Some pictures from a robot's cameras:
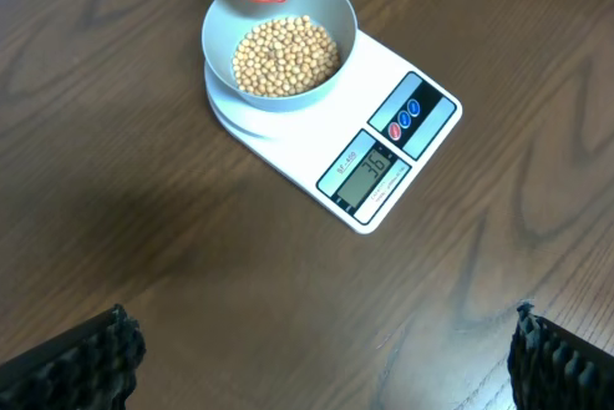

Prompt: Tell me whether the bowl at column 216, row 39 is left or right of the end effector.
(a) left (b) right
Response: a

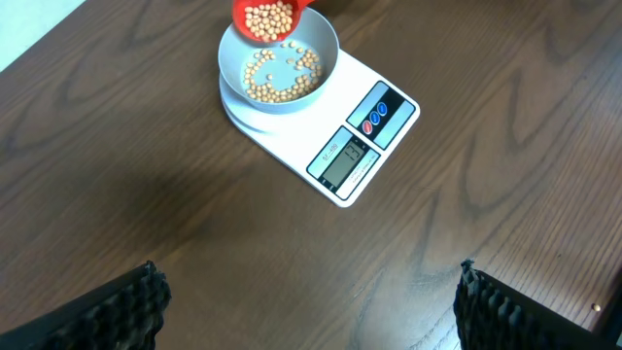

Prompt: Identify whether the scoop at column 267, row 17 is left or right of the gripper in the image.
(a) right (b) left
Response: b

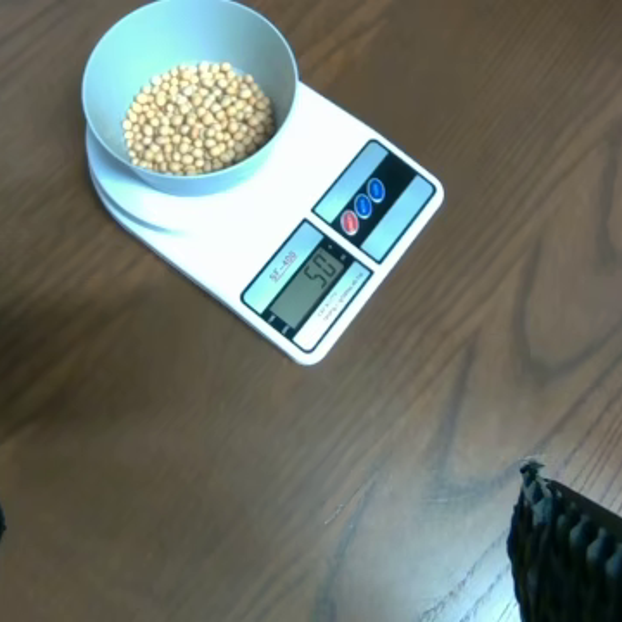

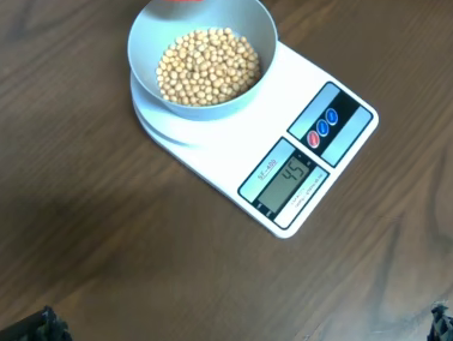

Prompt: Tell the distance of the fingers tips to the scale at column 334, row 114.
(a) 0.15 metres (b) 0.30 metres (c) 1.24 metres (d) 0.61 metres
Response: b

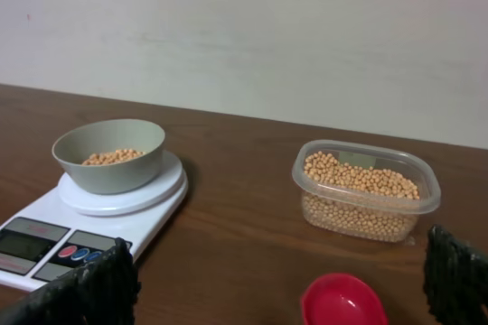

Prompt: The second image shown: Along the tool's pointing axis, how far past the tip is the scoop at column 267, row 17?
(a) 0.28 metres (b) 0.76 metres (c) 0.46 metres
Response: a

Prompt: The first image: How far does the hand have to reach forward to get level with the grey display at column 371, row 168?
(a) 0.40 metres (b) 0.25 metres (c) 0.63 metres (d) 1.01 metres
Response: b

